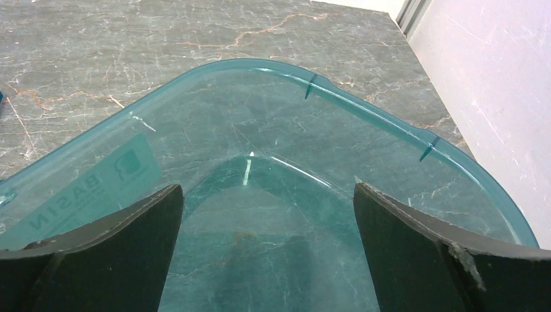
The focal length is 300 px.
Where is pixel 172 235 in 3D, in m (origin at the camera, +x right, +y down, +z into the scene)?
(-0.047, 0.036, 0.134)

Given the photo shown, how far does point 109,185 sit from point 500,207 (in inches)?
9.54

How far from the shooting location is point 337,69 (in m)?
0.393

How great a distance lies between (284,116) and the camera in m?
0.251

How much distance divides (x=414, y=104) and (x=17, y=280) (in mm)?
401

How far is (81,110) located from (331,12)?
406 millimetres

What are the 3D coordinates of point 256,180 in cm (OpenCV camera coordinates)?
(-1.7, 2.2, 26.3)

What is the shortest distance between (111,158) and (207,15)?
0.324 meters

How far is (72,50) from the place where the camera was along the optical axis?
33.0 centimetres

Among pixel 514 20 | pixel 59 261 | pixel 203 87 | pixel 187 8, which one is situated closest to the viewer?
pixel 59 261

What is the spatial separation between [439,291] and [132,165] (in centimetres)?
17.8

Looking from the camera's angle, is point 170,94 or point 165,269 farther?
point 170,94

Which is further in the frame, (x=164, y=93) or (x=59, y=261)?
(x=164, y=93)

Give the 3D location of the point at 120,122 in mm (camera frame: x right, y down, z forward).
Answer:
(-92, -20, 173)

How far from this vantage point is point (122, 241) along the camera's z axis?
0.088 m

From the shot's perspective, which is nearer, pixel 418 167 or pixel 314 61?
pixel 418 167

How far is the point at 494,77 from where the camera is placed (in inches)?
14.40

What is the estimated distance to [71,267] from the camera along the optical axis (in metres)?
0.066

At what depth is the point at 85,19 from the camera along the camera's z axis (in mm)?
371

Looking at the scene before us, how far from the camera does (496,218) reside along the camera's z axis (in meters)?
0.184

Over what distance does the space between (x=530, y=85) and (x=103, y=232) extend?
41.4 cm

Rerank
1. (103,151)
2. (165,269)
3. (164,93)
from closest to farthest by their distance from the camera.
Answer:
(165,269) < (103,151) < (164,93)

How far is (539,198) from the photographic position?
0.994 ft
